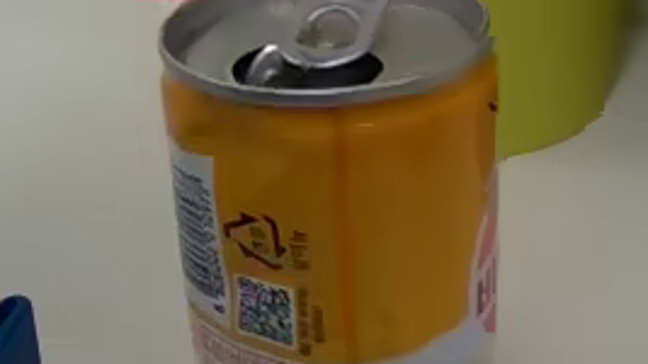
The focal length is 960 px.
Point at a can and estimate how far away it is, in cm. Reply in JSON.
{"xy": [336, 185], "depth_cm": 13.1}
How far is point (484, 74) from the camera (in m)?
0.139
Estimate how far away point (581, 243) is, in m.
0.323
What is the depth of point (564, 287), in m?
0.300
